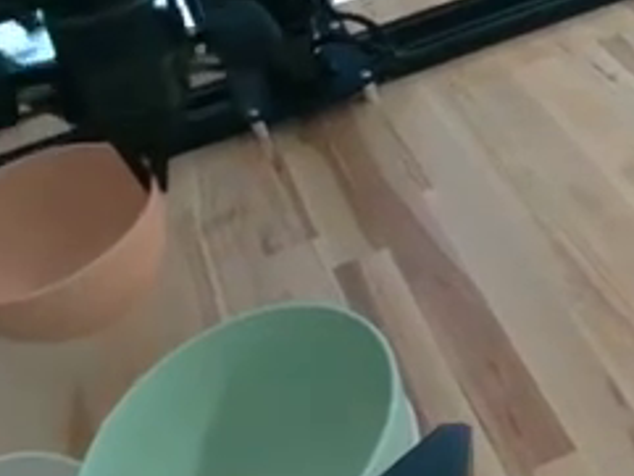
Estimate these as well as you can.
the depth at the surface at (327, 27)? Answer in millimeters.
about 804mm
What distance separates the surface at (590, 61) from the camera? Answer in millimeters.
about 775mm
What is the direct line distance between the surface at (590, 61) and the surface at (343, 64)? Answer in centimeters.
about 22.8cm
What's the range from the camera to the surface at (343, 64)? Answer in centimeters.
about 80.6cm
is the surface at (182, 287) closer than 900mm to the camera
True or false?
true
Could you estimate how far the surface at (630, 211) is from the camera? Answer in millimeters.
about 612mm
